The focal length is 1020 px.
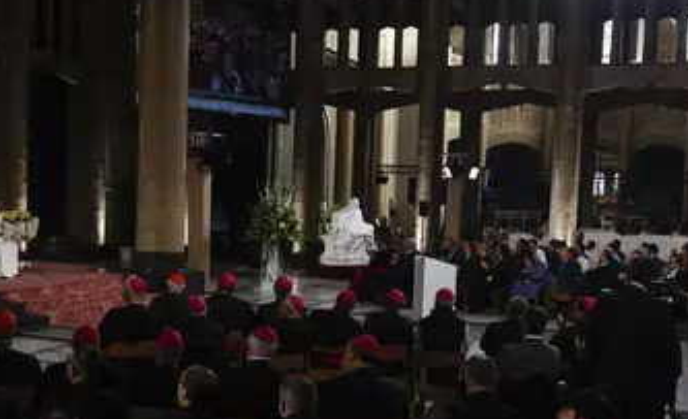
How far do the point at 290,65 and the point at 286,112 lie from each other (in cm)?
169

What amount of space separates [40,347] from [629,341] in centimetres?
825

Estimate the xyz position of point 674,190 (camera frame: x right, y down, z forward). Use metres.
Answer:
(12.40, -0.68, 38.46)

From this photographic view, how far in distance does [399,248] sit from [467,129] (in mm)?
10227

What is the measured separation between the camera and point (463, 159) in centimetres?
2383

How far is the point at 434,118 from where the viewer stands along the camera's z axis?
26.8 m

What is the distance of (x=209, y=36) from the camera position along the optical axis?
2360cm

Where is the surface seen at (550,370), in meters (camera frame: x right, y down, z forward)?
(1.40, 1.09, 6.86)

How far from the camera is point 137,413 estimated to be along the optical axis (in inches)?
241

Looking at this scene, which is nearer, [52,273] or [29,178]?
[52,273]

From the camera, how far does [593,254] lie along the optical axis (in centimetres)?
2543

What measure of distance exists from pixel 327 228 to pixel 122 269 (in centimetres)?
575

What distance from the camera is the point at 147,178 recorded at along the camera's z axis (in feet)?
56.4

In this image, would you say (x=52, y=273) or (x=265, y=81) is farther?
(x=265, y=81)

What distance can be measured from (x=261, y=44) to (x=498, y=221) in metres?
13.8

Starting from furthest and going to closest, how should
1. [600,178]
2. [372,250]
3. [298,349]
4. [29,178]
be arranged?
[600,178] → [29,178] → [372,250] → [298,349]

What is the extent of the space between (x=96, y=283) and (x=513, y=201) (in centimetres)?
2544

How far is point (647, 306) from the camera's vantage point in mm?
6465

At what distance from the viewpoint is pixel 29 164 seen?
2536cm

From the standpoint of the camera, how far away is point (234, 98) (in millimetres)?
24257

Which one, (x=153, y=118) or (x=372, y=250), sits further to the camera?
(x=372, y=250)

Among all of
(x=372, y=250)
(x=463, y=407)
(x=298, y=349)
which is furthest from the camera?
(x=372, y=250)

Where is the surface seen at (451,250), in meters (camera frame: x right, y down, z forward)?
(1.99, 0.77, 18.86)
